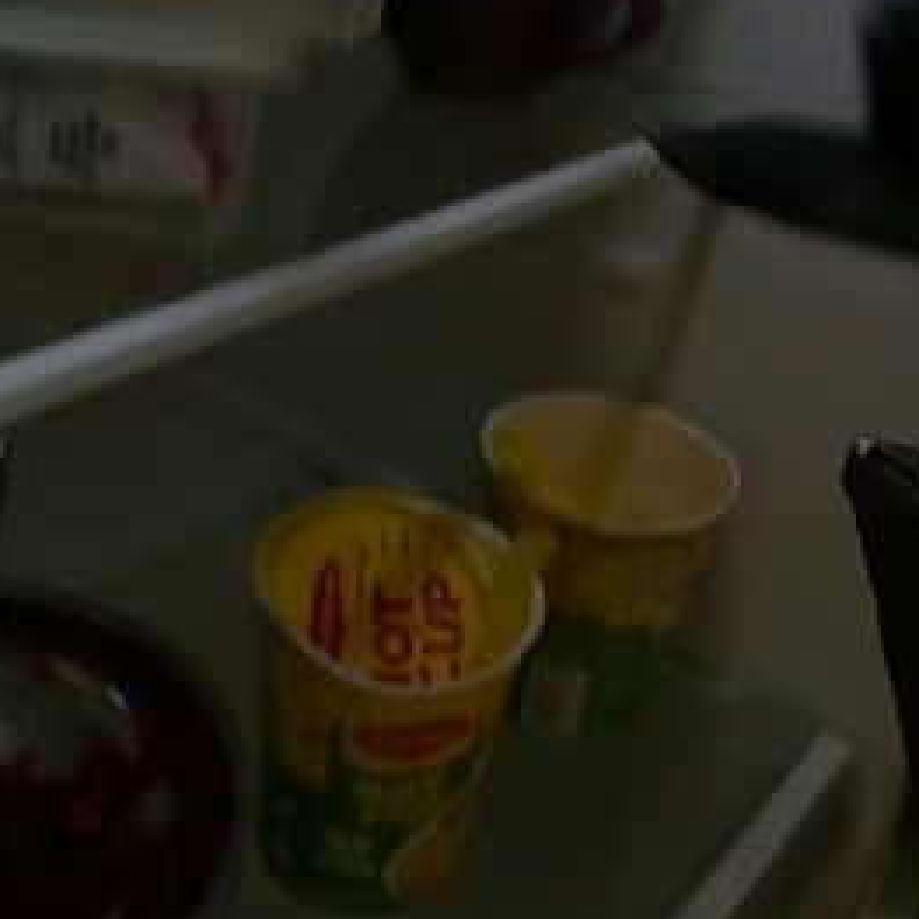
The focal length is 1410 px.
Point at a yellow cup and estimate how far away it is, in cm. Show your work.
Position in the image: (400, 641)
Edges: (400, 494), (400, 906)
Size in the image = 906 − 494 = 412 px
True size ≈ 12.5 cm
Distance = focal length × true size / size in the image = 1410 × 12.5 / 412 = 42.8 cm
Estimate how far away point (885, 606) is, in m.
0.103
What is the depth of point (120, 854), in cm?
38.7
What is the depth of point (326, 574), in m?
0.431
